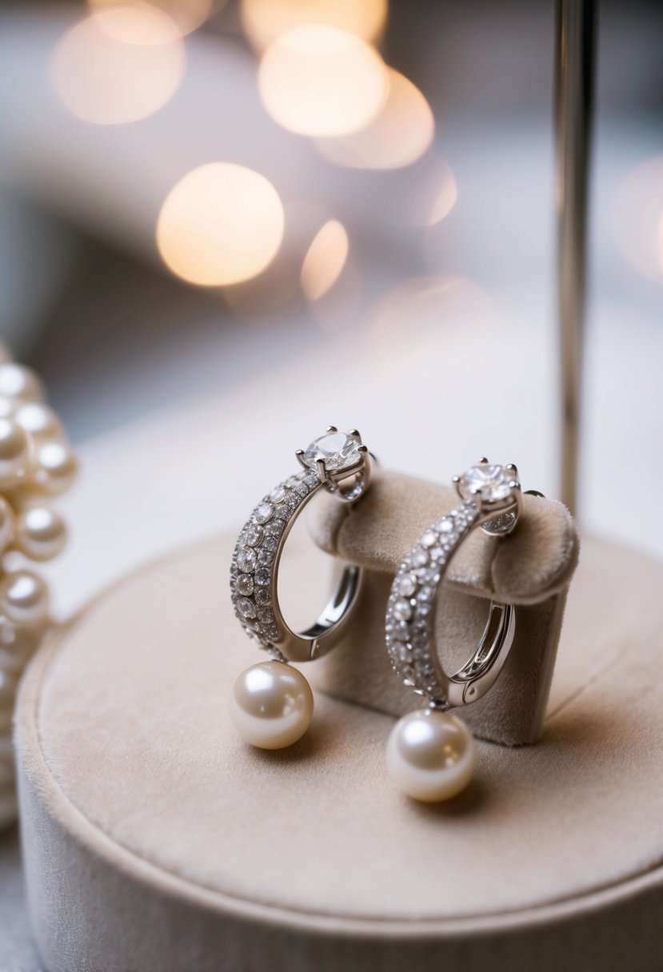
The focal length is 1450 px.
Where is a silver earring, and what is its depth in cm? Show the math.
Location: (258, 601)
Endpoints: (258, 743), (332, 426)
Size in pixels = √((332 − 258)² + (743 − 426)²) = 326 px
Actual size ≈ 3.2 cm
Depth = focal length × actual size ÷ size in pixels = 1450 × 3.2 ÷ 326 = 14.2 cm
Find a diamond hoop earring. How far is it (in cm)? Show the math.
Location: (414, 651)
Endpoints: (420, 797), (484, 459)
Size in pixels = √((484 − 420)² + (797 − 459)²) = 344 px
Actual size ≈ 3.1 cm
Depth = focal length × actual size ÷ size in pixels = 1450 × 3.1 ÷ 344 = 13.1 cm
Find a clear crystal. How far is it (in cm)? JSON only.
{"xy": [333, 452], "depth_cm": 14.5}
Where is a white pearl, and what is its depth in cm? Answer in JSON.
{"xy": [271, 705], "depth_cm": 13.9}
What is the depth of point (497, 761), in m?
0.14
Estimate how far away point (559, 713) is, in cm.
14.6
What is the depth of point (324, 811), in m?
0.13
